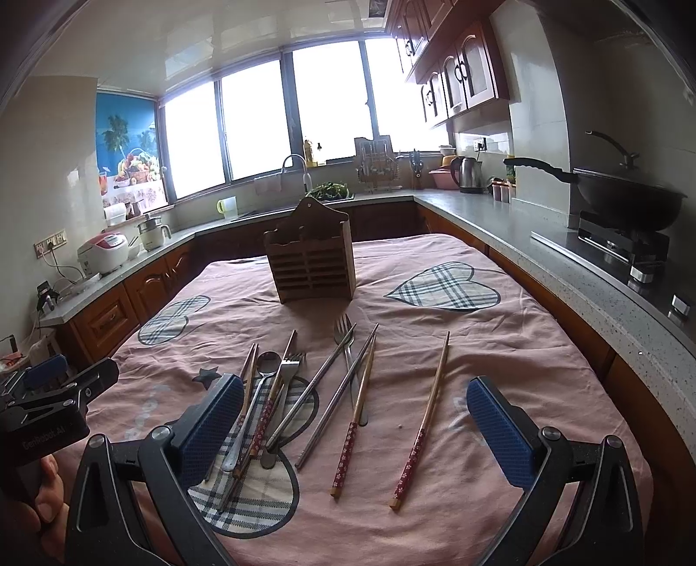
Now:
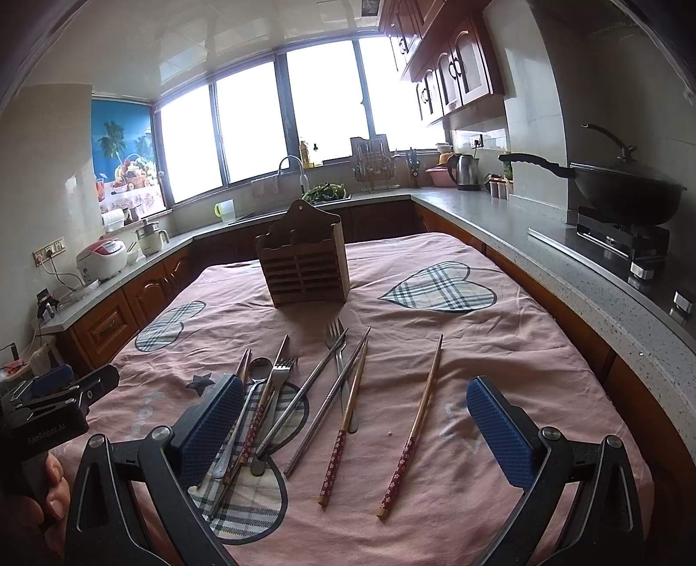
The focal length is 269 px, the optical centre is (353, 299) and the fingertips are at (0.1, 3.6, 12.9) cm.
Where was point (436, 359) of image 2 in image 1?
[443, 355]
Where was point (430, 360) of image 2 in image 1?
[438, 355]
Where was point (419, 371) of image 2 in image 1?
[427, 366]
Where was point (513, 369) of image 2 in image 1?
[517, 366]
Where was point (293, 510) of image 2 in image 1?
[305, 503]
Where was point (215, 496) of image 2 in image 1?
[224, 490]
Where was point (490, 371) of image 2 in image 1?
[495, 367]
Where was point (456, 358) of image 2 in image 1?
[462, 354]
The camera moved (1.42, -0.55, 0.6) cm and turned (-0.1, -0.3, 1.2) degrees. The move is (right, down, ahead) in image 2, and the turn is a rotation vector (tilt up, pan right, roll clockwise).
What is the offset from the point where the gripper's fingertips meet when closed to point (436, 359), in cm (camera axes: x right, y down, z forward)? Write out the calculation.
Match in image 1: (443, 355)
Lens distortion: too large to triangulate
Depth by eye: about 28.0 cm
Right of the camera: about 9.0 cm
Down from the camera: about 6.7 cm
Offset = (right, down, depth) - fingertips = (9.0, 6.7, 28.0) - (0.1, 3.6, 12.9) = (8.9, 3.1, 15.1) cm
Between the fingers? no
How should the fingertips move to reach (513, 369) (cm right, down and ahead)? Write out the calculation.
Match in image 1: (517, 366)
Lens distortion: too large to triangulate
Depth by eye: about 24.6 cm
Right of the camera: about 17.3 cm
Down from the camera: about 7.6 cm
Offset = (right, down, depth) - fingertips = (17.3, 7.6, 24.6) - (0.1, 3.6, 12.9) = (17.2, 4.0, 11.7) cm
Between the fingers? no
